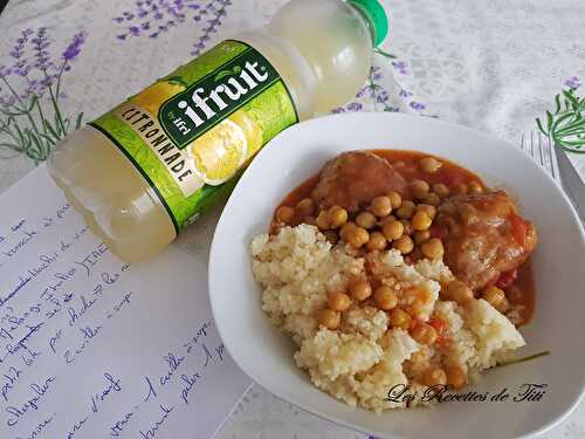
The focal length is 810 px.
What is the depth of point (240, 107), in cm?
54.8
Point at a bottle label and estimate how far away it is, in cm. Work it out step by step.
Location: (200, 127)
Opposite edges: (142, 173), (275, 70)
Size in pixels = √((275 − 142)² + (173 − 70)²) = 168 px
Actual size ≈ 11.3 cm
Distance = focal length × actual size ÷ size in pixels = 810 × 11.3 ÷ 168 = 54.5 cm
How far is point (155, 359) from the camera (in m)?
0.529
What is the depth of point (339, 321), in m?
0.499
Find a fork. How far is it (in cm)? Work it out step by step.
Location: (541, 152)
Opposite edges: (523, 134), (559, 182)
Size in pixels = √((559 − 523)² + (182 − 134)²) = 60 px
Actual size ≈ 4.6 cm
Distance = focal length × actual size ÷ size in pixels = 810 × 4.6 ÷ 60 = 62.1 cm
